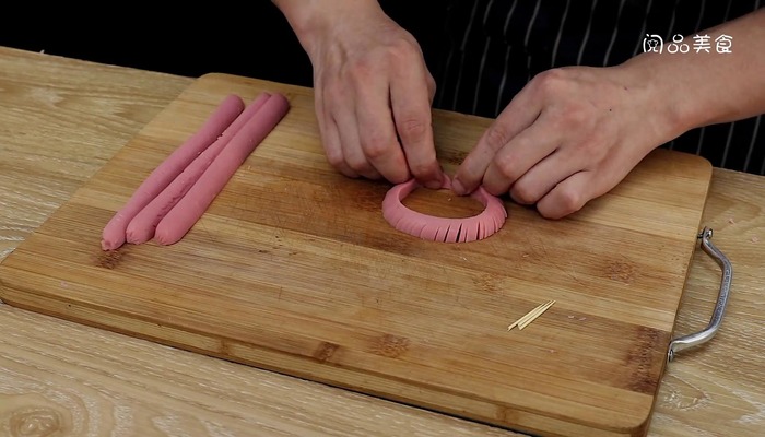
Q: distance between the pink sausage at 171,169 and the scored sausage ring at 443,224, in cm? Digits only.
19.8
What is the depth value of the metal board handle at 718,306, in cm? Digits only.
90.2
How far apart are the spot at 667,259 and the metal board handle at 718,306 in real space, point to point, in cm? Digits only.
5.0
